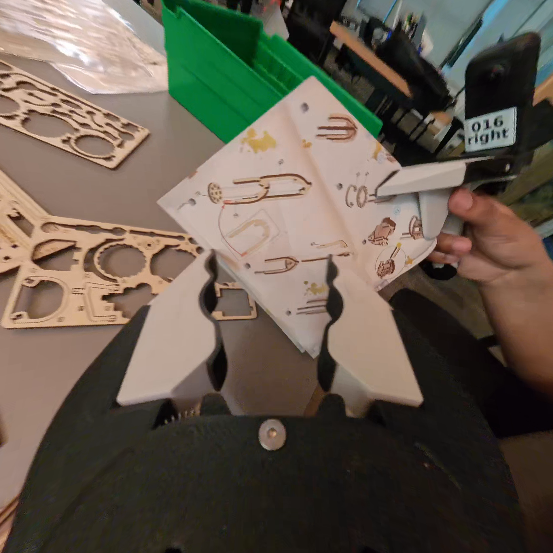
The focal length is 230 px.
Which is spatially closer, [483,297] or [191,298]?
[191,298]

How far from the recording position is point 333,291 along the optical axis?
0.105 meters

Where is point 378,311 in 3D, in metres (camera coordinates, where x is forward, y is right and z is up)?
(0.089, 0.039, -0.014)

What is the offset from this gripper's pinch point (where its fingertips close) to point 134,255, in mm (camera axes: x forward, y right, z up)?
(48, -123, 3)

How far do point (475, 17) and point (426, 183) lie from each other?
726.7 cm

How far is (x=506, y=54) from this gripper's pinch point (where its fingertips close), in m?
0.247

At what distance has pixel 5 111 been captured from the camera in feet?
0.717

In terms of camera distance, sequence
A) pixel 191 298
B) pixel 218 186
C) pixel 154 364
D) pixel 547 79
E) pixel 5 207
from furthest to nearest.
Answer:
pixel 547 79
pixel 5 207
pixel 218 186
pixel 191 298
pixel 154 364

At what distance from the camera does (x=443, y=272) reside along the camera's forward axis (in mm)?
254

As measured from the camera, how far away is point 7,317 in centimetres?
14.1

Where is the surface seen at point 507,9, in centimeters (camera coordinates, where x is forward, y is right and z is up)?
(405.4, 404.4, 467.3)

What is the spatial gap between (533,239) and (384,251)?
0.149 meters

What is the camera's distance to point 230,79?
281 millimetres

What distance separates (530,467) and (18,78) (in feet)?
1.969

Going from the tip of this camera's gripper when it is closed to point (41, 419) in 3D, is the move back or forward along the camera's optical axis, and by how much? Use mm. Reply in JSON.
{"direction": "back", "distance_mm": 23}

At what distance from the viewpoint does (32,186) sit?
194 mm

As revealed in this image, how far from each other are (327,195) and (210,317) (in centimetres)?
11.4

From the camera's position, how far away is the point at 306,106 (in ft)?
0.448

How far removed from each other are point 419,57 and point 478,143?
4.165ft

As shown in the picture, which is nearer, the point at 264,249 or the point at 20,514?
the point at 20,514

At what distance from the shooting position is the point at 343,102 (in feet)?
1.315

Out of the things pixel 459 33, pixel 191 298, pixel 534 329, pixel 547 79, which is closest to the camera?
pixel 191 298

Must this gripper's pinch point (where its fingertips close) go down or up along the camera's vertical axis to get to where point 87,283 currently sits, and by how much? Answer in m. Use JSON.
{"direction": "down", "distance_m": 0.020}

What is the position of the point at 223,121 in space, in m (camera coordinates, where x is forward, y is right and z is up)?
(0.323, -0.074, 0.216)

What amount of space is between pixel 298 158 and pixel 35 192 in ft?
0.718

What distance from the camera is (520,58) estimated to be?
18.1cm

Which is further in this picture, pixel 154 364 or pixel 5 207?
pixel 5 207
